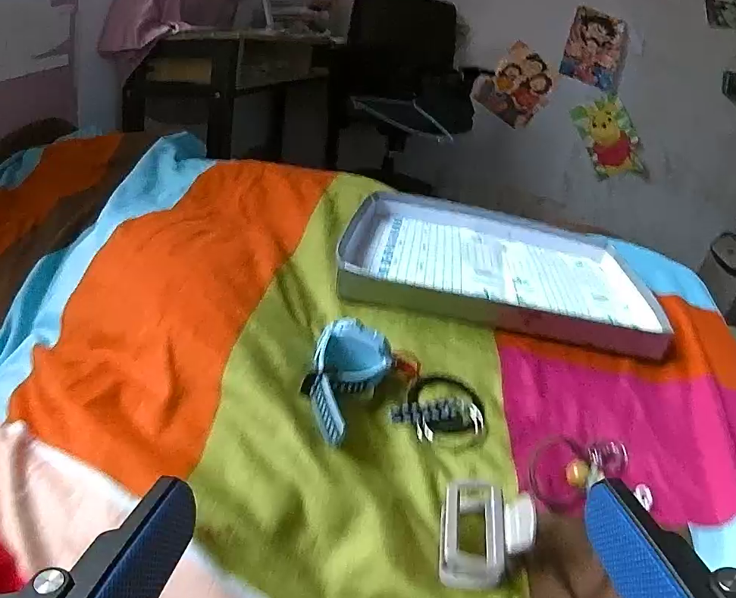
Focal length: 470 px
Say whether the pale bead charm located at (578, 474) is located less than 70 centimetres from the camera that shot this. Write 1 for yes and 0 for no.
1
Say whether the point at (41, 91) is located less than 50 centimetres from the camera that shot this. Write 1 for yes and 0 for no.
0
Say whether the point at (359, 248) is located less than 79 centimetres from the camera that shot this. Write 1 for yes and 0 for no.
1
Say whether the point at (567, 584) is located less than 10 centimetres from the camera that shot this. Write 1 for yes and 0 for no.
0
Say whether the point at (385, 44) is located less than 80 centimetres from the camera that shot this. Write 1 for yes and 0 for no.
0
